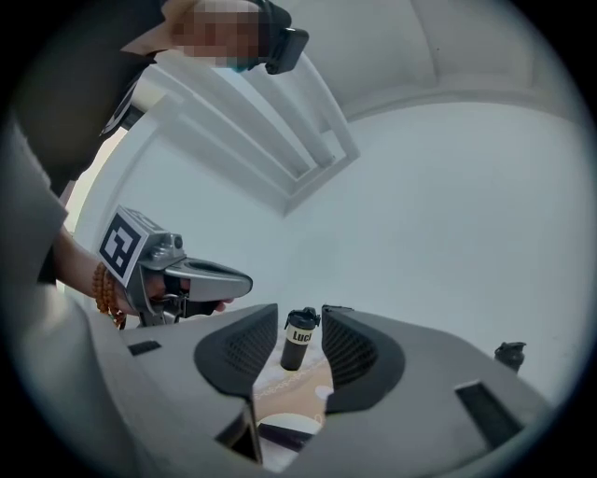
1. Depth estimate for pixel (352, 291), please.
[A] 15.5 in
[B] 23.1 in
[B]
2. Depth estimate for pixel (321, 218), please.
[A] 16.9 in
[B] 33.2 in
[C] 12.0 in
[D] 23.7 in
[B]
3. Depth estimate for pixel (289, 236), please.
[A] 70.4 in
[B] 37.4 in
[B]
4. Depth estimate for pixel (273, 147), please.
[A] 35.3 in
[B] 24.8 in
[A]
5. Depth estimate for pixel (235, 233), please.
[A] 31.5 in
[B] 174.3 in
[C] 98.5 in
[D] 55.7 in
[A]
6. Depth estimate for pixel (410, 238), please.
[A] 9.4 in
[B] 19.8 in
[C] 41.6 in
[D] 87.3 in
[B]
